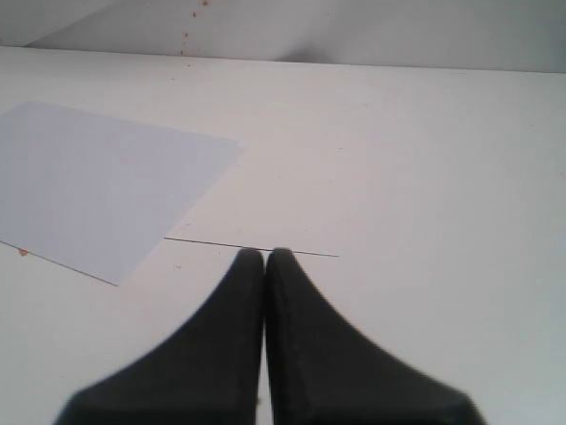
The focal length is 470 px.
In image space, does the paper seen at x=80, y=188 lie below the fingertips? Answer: no
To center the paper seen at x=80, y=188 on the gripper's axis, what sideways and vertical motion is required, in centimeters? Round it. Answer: left by 16; down by 9
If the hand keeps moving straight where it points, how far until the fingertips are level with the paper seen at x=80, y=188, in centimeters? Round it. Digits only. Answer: 31
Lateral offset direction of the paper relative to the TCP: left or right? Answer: left
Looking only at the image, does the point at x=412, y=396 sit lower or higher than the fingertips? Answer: lower
